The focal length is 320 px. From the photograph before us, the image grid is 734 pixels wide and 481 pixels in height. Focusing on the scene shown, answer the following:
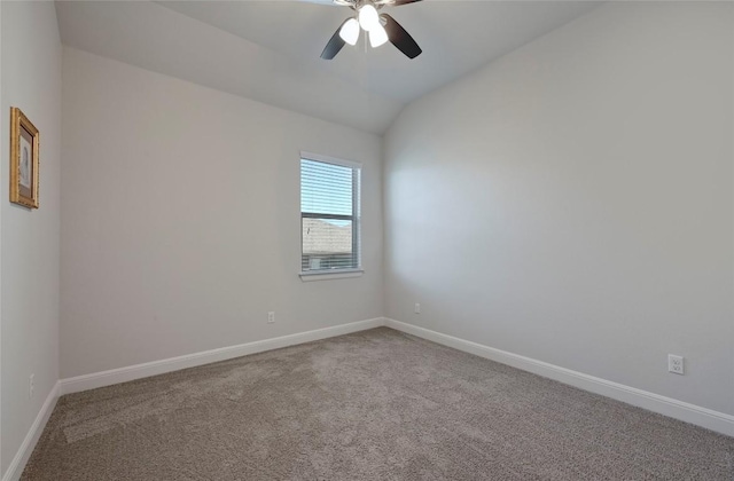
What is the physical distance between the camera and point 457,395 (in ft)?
7.89

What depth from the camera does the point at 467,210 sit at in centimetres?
338

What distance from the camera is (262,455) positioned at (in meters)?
1.73

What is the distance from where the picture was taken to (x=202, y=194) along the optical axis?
10.0ft

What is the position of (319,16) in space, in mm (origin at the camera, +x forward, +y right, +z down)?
(2539, -377, -1776)

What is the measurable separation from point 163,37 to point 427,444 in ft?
11.6

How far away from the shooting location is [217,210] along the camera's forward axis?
3.13m

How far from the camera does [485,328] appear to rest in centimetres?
321

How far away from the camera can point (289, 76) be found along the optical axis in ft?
10.7

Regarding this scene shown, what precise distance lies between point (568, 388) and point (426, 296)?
1666mm

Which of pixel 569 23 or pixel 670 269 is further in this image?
pixel 569 23

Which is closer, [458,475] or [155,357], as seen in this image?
[458,475]

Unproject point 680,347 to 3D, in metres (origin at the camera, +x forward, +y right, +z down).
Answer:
(2.07, 2.03, 0.69)

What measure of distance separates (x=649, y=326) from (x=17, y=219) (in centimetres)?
380

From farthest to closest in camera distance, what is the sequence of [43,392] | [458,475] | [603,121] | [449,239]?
1. [449,239]
2. [603,121]
3. [43,392]
4. [458,475]

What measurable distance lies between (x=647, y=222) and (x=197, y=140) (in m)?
3.71

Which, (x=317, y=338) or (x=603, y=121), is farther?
(x=317, y=338)

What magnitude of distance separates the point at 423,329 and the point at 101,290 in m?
3.16

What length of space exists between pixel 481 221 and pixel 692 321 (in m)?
1.67

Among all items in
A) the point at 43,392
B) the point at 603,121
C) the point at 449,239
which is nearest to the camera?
the point at 43,392

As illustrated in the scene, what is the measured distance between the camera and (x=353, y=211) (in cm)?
427

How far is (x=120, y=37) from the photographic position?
2496mm

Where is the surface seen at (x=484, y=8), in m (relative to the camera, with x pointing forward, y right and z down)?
(2.48, 0.91, -1.80)
